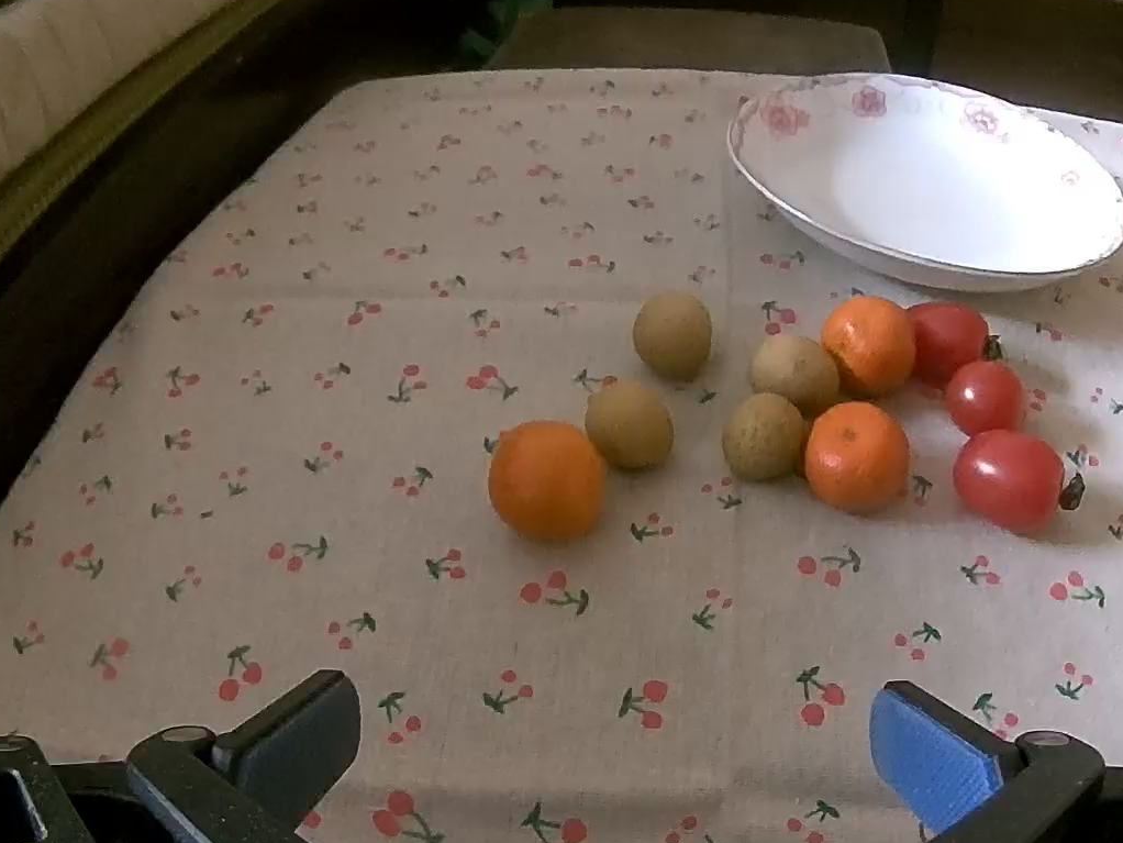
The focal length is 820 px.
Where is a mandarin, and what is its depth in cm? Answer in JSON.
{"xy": [546, 473], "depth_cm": 22.9}
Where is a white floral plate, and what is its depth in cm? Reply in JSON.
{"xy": [937, 185], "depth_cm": 36.3}
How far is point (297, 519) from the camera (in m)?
0.250
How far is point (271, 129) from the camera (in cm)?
43.1
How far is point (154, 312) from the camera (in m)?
0.314
